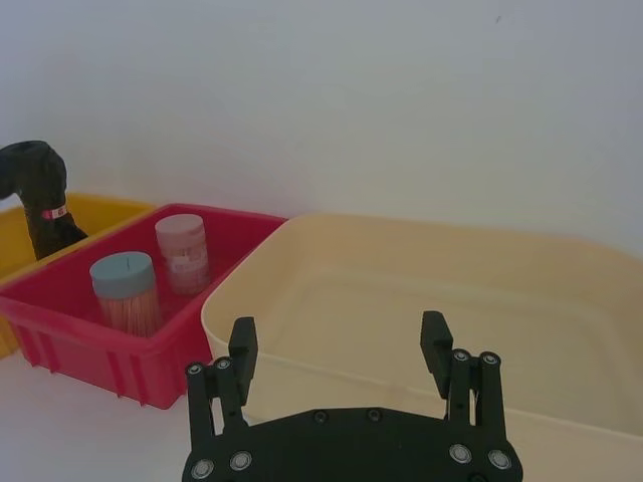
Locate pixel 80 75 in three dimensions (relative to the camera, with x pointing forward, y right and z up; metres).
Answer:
(0.490, -0.304, 0.207)

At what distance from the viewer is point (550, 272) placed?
1.345 ft

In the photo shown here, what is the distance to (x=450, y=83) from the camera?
0.370 metres

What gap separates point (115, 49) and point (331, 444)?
0.517 metres

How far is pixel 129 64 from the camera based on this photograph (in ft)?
1.528

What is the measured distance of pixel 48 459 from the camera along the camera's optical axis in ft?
0.904

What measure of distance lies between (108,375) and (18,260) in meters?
0.304

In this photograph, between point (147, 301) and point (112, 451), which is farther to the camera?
point (147, 301)

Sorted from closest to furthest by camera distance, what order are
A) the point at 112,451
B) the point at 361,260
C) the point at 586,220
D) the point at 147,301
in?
the point at 112,451, the point at 147,301, the point at 586,220, the point at 361,260

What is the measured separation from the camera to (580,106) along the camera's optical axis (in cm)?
34.2

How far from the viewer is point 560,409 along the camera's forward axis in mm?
309

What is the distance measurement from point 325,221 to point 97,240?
9.72 inches

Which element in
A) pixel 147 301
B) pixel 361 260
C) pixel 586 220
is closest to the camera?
pixel 147 301

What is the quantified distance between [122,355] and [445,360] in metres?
0.237

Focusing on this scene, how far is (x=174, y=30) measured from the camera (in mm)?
432

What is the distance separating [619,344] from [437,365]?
12.17 inches

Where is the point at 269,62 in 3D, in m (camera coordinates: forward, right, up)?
(0.419, -0.057, 0.190)

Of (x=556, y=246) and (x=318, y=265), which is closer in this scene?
(x=556, y=246)

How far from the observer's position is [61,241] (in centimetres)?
44.5

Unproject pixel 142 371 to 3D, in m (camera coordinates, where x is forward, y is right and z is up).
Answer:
(0.290, -0.134, -0.096)

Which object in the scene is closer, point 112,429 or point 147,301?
point 112,429

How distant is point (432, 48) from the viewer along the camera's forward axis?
361mm

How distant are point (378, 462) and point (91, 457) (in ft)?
0.879
